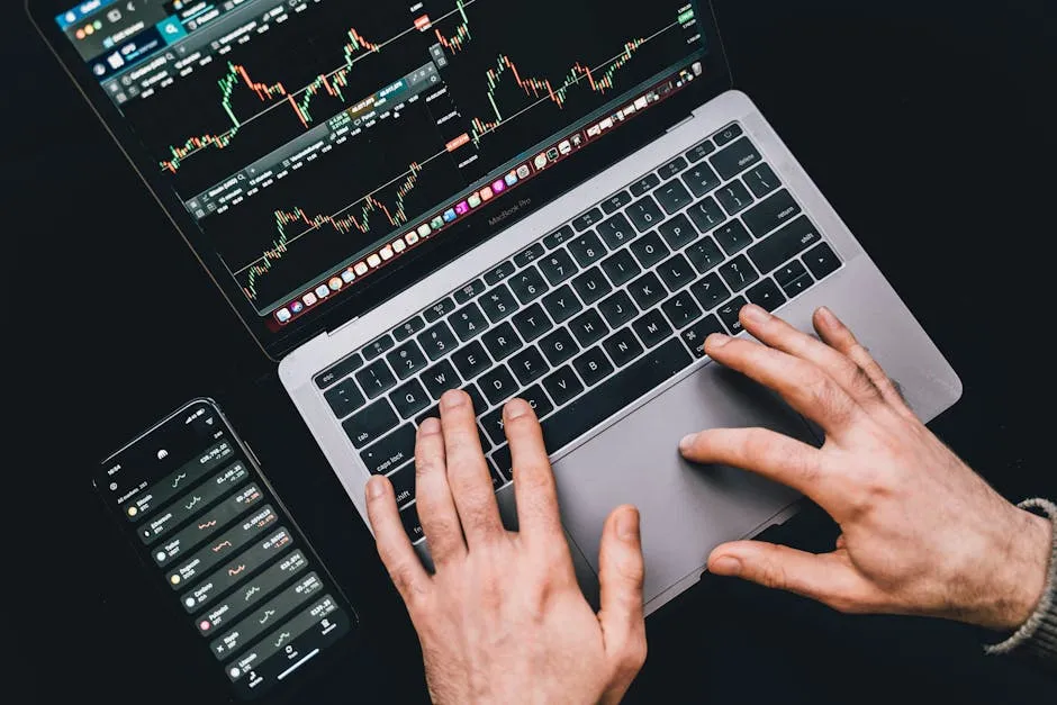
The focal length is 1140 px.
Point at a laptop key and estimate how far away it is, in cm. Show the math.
Position in the image: (615, 395)
Edges: (544, 441), (685, 348)
Span in pixels = √((685 − 544)² + (441 − 348)²) = 169 px
True span ≈ 9.0 cm
Depth = focal length × true span ÷ span in pixels = 1140 × 9.0 ÷ 169 = 60.7 cm
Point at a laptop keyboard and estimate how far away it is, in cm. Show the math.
Position in the image: (585, 313)
Edges: (351, 439), (792, 200)
Span in pixels = √((792 − 351)² + (439 − 200)²) = 502 px
True span ≈ 27.3 cm
Depth = focal length × true span ÷ span in pixels = 1140 × 27.3 ÷ 502 = 62.0 cm
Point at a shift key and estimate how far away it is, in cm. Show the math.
Position in the image: (784, 245)
Edges: (753, 263), (814, 226)
Span in pixels = √((814 − 753)² + (263 − 226)²) = 71 px
True span ≈ 4.0 cm
Depth = focal length × true span ÷ span in pixels = 1140 × 4.0 ÷ 71 = 64.2 cm
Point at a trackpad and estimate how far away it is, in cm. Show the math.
Position in the image: (676, 481)
Edges: (572, 538), (788, 409)
Span in pixels = √((788 − 572)² + (538 − 409)²) = 252 px
True span ≈ 13.2 cm
Depth = focal length × true span ÷ span in pixels = 1140 × 13.2 ÷ 252 = 59.7 cm
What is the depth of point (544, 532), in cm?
57.0
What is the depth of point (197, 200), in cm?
56.5
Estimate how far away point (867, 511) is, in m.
0.568
